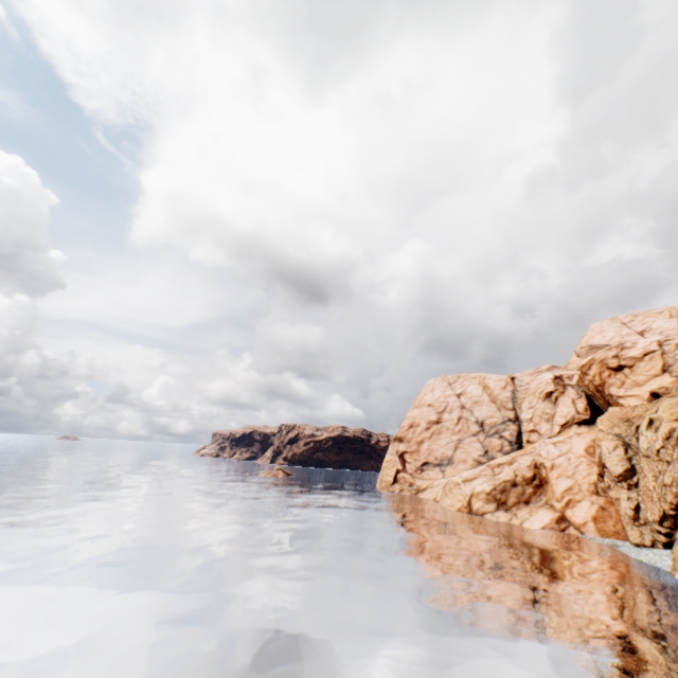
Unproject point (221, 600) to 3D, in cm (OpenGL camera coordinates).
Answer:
(-597, -1331, -1728)

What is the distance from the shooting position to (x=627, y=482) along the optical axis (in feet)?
110

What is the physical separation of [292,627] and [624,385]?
55.5 m

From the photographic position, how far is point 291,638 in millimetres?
14336

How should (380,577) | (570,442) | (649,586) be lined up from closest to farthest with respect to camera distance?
(380,577), (649,586), (570,442)

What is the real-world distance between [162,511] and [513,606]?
34.1m

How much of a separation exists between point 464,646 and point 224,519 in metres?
27.0

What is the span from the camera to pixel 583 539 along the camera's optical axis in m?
36.2

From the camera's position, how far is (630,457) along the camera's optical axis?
112 feet

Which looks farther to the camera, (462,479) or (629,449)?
(462,479)

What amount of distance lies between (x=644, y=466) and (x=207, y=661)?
40030mm

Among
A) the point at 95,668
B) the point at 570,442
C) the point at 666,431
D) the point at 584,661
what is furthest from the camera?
the point at 570,442

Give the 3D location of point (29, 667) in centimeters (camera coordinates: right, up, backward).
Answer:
(-1056, -1121, -1155)

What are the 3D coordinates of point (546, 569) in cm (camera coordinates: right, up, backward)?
(1560, -1735, -2553)

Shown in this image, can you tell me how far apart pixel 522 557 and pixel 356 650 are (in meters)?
21.3

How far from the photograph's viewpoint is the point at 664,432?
32062 mm

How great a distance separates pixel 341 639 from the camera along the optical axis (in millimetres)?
14508

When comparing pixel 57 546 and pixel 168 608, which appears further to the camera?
pixel 57 546

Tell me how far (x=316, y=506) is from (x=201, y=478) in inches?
1372

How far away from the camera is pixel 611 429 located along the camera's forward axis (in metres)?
37.7

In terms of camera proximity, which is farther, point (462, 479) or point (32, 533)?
point (462, 479)

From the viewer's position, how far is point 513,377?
7531cm

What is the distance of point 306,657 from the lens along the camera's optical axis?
13.1m
